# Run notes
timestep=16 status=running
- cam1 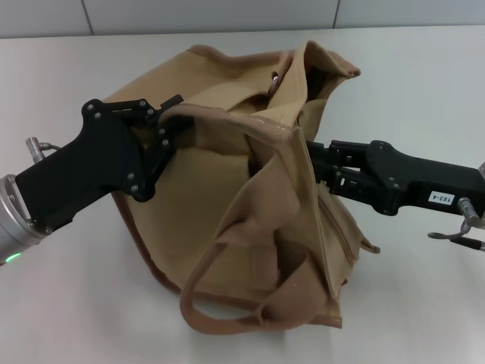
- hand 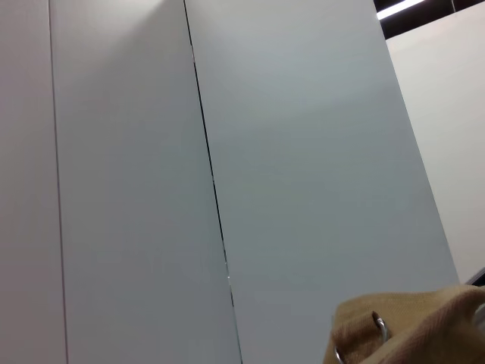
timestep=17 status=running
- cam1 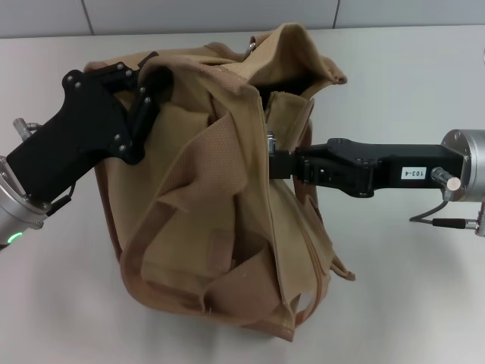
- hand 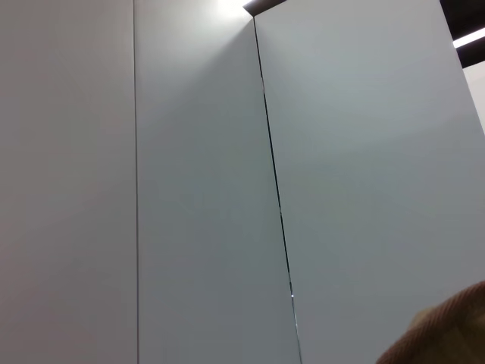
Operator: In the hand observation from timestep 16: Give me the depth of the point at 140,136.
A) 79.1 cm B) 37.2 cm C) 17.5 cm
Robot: A
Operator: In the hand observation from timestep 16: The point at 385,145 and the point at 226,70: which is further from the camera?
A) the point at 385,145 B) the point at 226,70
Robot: B
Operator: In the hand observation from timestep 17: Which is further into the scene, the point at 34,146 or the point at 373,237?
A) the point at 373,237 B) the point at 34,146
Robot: A
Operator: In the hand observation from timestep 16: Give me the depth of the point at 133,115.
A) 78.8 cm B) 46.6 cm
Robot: A
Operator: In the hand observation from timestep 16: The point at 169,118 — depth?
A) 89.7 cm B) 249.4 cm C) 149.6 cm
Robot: A
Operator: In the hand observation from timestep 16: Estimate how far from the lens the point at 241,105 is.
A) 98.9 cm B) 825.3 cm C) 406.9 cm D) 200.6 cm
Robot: A
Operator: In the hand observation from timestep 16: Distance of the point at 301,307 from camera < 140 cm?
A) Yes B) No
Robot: A
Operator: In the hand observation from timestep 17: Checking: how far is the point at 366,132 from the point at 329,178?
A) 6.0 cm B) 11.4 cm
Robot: B
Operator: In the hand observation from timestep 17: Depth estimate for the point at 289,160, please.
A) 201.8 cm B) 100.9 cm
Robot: B
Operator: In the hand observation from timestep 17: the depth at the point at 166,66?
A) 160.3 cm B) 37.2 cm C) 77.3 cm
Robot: C
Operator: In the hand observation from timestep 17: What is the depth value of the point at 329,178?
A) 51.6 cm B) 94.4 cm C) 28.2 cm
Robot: B
